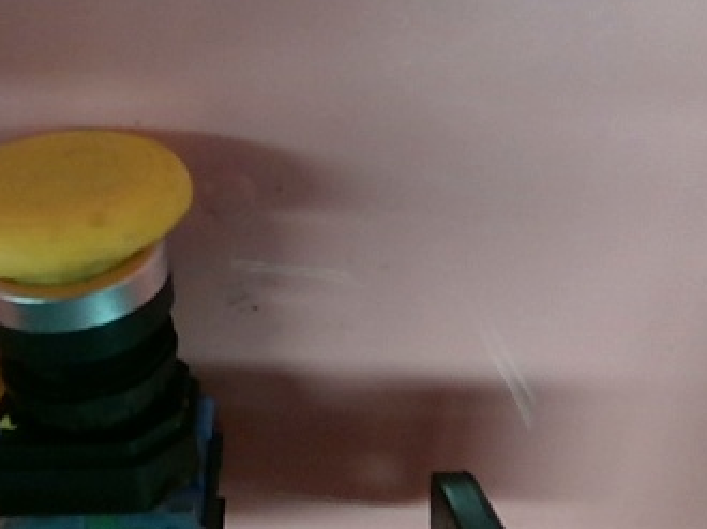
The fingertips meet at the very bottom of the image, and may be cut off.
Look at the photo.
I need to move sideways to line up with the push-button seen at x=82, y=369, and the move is 14 mm to the left.
